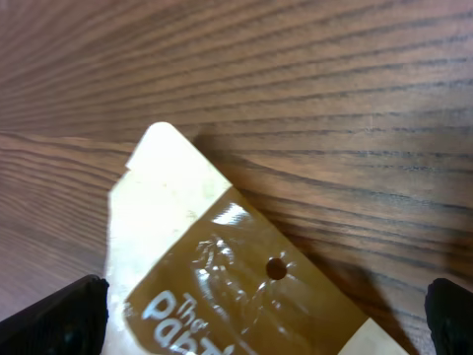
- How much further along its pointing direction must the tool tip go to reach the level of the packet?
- The fingertips would draw even with the packet after a forward move of 1.3 cm.
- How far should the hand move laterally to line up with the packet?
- Measured sideways from the fingers, the position of the packet is 1.9 cm to the left.
